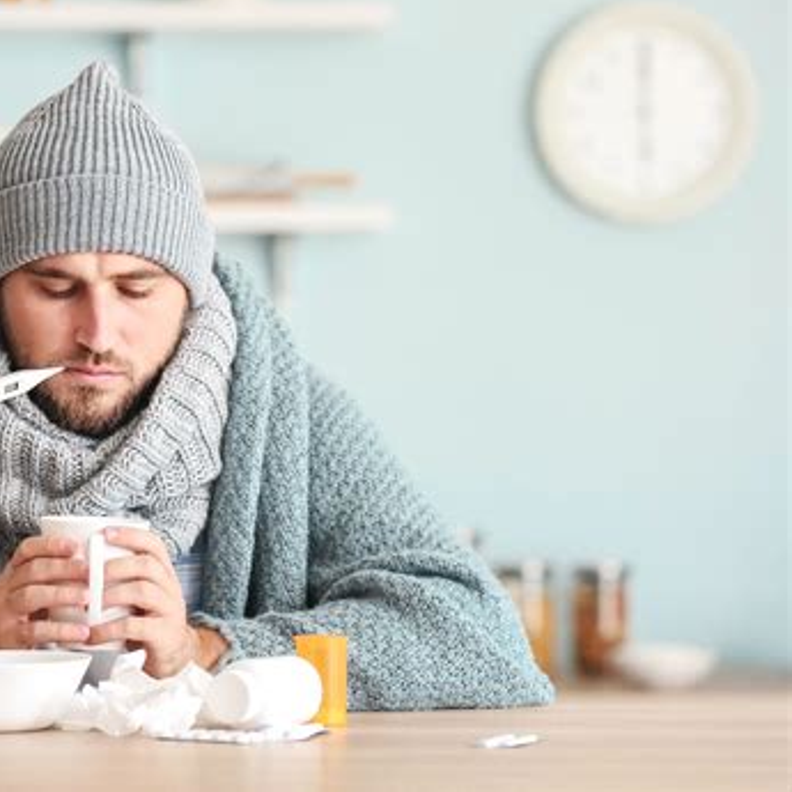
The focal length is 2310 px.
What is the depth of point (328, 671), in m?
1.918
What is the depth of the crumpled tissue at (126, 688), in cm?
182.6
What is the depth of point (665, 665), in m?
4.359
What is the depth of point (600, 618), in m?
4.508
